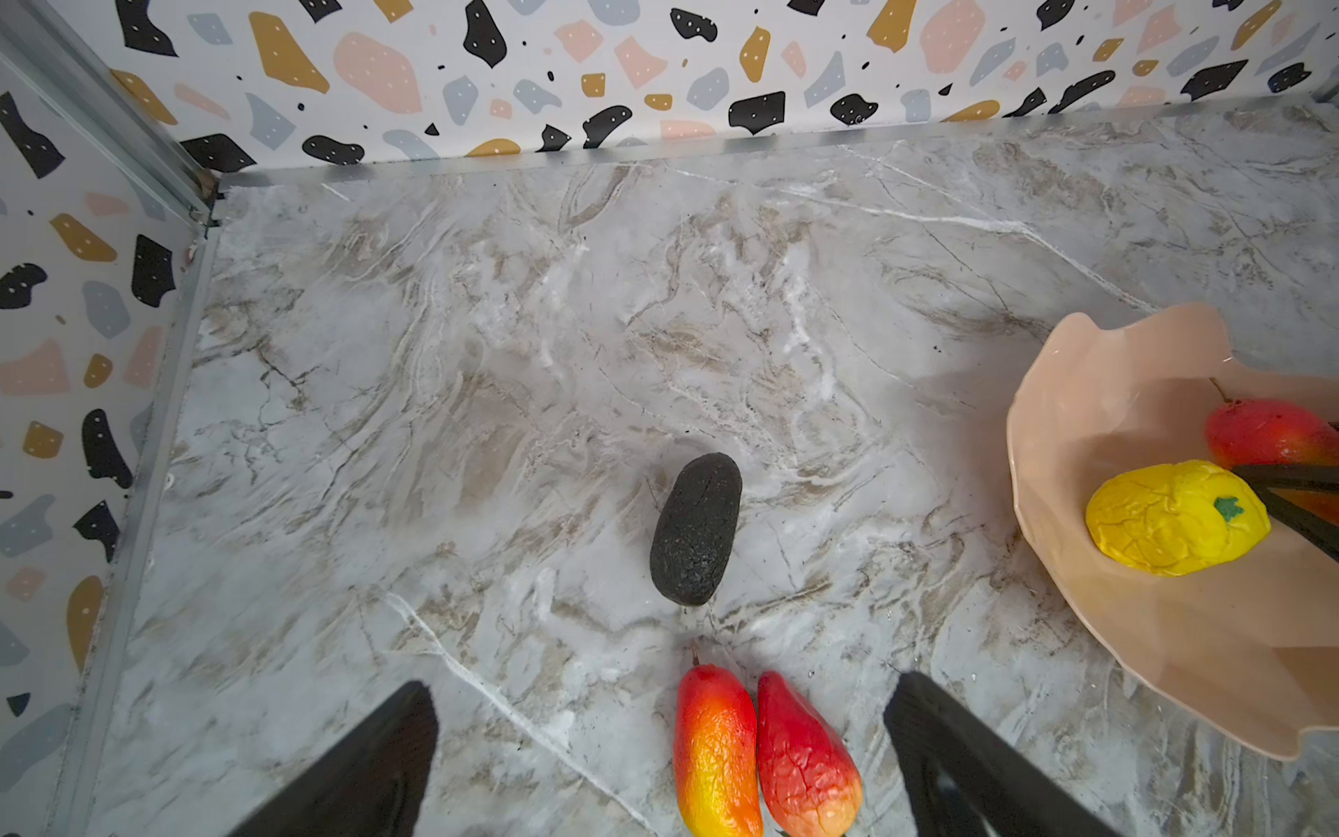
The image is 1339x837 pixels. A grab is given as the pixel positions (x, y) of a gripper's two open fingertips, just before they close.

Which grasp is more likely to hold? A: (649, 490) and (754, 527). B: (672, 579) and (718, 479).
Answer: A

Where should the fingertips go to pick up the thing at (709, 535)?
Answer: [[646, 508], [746, 546]]

